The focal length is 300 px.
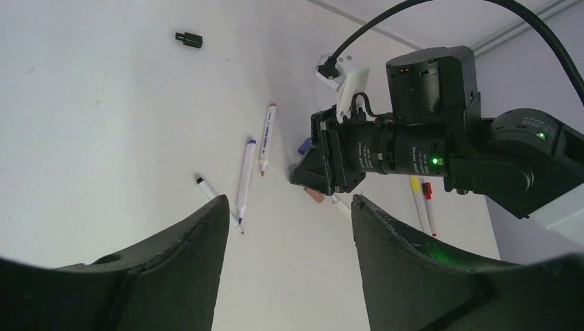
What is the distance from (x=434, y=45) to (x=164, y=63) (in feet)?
2.27

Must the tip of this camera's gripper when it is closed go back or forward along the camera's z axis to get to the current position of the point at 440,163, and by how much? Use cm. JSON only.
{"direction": "forward", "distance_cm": 11.9}

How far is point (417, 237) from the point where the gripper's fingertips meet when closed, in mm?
70

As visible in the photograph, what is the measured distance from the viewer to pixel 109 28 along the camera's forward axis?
0.34 meters

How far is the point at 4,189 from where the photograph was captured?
0.844 feet

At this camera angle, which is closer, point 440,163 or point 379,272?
point 379,272

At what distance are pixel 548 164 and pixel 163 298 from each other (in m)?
0.27

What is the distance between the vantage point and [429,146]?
27.0 centimetres

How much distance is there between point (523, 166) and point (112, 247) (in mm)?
368

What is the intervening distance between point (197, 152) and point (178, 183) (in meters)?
0.04

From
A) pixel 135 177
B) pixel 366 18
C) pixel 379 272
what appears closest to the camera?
pixel 379 272

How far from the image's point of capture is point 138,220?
306 mm

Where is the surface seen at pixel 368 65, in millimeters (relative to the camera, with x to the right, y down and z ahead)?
(152, -206, 600)

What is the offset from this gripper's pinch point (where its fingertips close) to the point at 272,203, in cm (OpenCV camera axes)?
(-2.7, 3.1, 24.7)

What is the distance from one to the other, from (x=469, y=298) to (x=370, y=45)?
0.65m

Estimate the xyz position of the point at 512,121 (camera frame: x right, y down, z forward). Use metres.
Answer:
(0.183, -0.038, 0.245)

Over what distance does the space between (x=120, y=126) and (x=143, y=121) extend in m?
0.02

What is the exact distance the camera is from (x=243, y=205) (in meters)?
0.37

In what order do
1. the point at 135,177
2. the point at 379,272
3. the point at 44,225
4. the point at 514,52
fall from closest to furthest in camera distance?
1. the point at 379,272
2. the point at 44,225
3. the point at 135,177
4. the point at 514,52

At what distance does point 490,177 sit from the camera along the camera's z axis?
9.47 inches

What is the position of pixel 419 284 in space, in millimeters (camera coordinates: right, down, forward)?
(30, 28, 70)

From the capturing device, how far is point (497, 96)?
76.0cm

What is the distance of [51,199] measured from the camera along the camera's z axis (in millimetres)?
273

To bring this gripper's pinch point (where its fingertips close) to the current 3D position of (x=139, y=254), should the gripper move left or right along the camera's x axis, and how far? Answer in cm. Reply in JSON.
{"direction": "left", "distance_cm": 3.9}

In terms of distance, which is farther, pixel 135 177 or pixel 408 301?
pixel 135 177

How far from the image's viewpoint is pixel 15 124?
273 millimetres

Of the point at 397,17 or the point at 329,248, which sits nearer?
the point at 329,248
